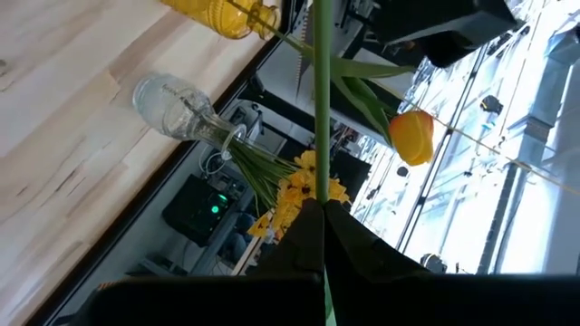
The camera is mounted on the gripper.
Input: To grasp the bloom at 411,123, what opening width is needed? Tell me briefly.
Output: 2.9 cm, roughly.
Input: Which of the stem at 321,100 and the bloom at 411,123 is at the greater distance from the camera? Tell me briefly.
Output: It would be the bloom.
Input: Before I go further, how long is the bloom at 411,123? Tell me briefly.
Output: It comes to about 4.0 cm.
